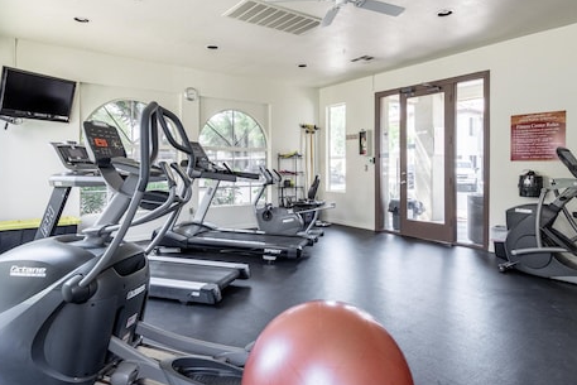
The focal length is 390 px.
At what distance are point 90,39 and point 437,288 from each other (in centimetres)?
538

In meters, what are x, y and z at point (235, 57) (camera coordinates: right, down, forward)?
(-0.85, -2.17, 6.09)

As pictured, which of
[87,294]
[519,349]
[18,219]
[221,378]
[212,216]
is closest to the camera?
[87,294]

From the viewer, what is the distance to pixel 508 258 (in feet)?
15.7

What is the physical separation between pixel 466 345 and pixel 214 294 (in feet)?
6.84

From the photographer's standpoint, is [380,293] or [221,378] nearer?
[221,378]

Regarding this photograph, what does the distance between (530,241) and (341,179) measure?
13.7 ft

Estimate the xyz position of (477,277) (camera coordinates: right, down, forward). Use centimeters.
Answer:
(217, 95, 456)

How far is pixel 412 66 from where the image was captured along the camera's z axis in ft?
21.8

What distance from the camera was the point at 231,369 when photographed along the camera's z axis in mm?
2249

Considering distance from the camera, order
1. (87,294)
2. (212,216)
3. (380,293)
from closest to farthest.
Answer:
(87,294) → (380,293) → (212,216)

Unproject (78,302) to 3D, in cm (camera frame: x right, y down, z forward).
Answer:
(-99, 51, 187)

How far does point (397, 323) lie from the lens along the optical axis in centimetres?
324

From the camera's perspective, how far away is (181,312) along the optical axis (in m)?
3.50

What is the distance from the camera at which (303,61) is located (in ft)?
20.8

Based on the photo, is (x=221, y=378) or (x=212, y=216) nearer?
(x=221, y=378)

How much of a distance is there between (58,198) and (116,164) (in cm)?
104

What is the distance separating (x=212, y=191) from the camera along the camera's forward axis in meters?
5.42

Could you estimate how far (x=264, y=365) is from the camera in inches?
54.4

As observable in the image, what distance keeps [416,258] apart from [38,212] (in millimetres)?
5267

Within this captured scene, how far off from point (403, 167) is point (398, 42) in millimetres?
2330

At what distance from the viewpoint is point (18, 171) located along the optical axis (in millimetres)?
5302

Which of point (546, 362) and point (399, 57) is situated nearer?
point (546, 362)
